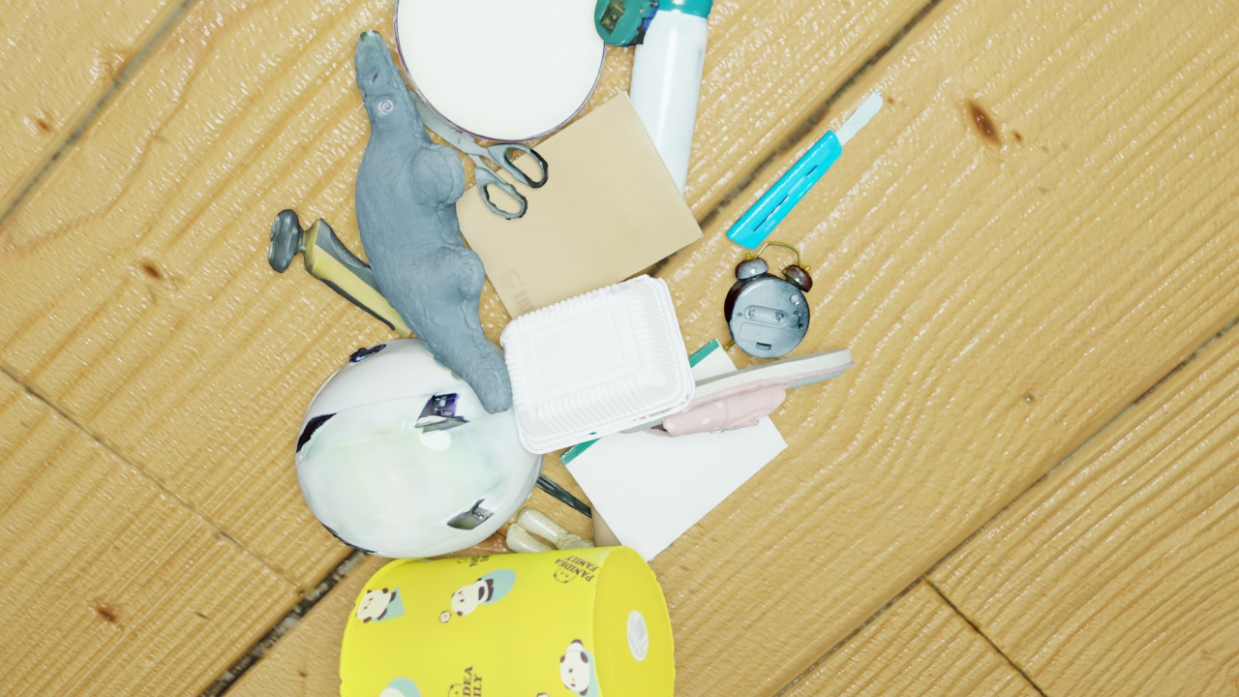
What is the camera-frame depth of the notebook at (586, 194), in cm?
84.0
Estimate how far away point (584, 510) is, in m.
0.979
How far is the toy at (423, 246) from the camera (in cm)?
81.8
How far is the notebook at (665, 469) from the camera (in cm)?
93.4
